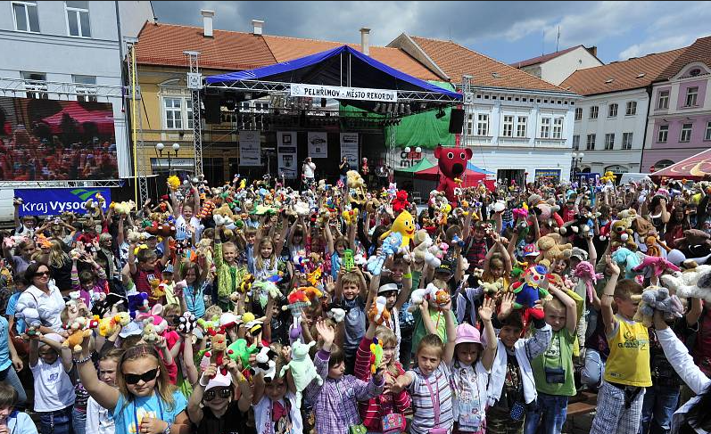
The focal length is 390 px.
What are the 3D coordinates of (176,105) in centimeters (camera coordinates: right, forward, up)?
(-887, 1934, 552)

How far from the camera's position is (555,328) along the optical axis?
116 inches

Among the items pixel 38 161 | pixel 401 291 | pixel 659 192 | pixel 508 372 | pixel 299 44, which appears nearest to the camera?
pixel 508 372

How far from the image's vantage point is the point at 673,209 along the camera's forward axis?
6.14 m

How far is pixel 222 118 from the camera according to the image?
63.7ft

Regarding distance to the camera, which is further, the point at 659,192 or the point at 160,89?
the point at 160,89

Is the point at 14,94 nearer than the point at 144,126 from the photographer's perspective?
Yes

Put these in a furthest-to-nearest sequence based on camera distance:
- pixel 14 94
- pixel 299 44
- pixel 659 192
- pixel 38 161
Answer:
1. pixel 299 44
2. pixel 14 94
3. pixel 38 161
4. pixel 659 192

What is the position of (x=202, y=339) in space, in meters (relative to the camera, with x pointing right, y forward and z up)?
(-1.08, 2.76, -0.86)

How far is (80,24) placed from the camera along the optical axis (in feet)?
52.6

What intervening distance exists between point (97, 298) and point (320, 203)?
14.0ft

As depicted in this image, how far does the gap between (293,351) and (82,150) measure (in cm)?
1312

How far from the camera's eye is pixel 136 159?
1078 cm

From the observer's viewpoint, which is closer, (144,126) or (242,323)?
(242,323)

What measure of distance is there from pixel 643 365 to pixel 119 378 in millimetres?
3563

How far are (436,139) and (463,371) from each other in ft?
69.0

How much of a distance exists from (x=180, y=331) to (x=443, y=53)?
26.6 m

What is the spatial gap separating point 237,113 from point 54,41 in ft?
24.5

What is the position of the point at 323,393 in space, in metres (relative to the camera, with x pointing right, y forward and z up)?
(-0.22, 2.65, -1.20)

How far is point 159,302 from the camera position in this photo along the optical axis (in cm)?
356

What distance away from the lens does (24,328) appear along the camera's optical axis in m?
3.34

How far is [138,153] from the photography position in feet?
60.3

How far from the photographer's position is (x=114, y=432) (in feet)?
7.73
